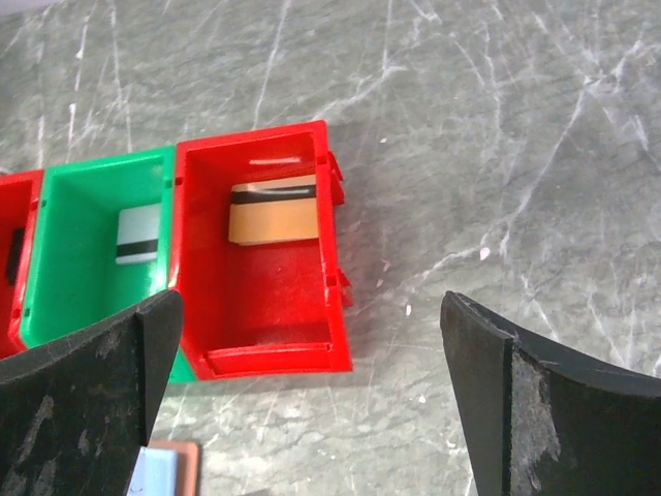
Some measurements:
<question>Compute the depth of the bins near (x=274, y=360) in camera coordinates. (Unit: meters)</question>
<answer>0.323</answer>
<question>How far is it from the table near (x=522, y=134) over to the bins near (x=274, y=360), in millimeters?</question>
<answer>276</answer>
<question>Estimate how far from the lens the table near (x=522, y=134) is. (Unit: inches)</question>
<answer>15.0</answer>
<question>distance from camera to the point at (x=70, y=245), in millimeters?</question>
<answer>376</answer>
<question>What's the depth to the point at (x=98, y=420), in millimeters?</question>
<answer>95</answer>
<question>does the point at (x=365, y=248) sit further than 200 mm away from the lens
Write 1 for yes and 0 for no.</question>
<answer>1</answer>
